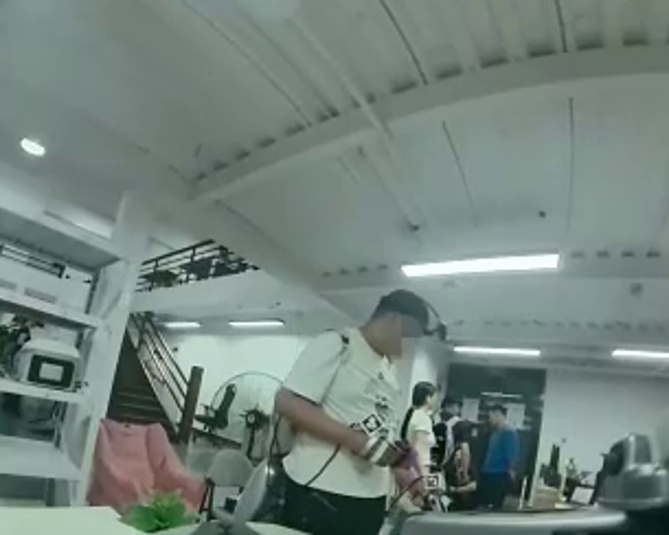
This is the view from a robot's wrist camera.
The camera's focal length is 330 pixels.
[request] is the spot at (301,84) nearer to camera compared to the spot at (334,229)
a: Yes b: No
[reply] a
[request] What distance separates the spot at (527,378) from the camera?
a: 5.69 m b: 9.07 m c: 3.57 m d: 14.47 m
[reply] a
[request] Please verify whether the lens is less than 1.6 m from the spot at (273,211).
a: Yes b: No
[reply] b
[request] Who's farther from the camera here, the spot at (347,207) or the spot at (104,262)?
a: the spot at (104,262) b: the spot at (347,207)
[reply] b
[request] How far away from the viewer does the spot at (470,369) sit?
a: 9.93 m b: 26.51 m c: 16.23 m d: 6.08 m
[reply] d
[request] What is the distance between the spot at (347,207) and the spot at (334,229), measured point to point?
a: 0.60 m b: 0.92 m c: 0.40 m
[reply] c
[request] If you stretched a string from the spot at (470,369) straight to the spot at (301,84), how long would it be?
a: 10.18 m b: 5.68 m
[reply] b
